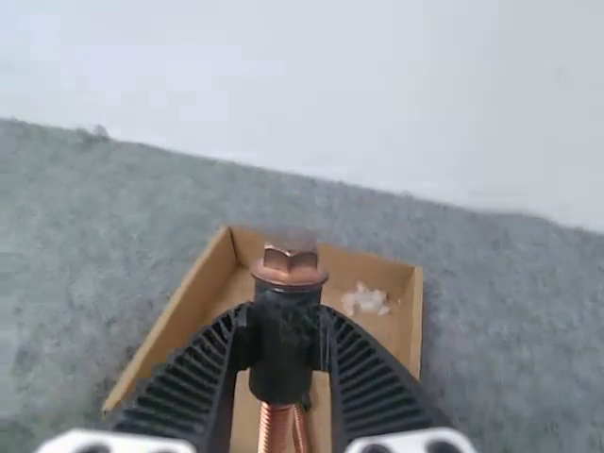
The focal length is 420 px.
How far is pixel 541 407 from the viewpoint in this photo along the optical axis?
0.921ft

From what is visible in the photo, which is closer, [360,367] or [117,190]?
[360,367]

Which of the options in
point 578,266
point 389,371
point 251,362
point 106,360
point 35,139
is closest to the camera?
point 389,371

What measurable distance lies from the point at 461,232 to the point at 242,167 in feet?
0.833

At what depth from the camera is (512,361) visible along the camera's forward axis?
0.305 m

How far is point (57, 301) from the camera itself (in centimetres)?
31.1

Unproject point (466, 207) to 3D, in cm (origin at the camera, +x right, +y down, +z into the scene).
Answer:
(17.6, -2.2, 47.9)

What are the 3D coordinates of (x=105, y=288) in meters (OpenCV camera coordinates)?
(-0.171, 0.051, 0.355)

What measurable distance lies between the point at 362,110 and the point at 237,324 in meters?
0.367

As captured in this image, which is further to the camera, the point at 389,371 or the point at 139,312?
the point at 139,312

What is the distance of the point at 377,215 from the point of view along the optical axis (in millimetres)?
441

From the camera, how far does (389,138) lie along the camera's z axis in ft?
1.490

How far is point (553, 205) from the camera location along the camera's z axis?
450 mm

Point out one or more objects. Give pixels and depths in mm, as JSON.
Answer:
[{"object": "bolt-and-sleeve", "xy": [286, 293], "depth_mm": 113}]

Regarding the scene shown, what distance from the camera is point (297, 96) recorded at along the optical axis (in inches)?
17.90

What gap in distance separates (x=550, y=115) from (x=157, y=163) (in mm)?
419

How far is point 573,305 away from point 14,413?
0.415 metres

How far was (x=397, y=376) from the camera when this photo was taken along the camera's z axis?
92 millimetres
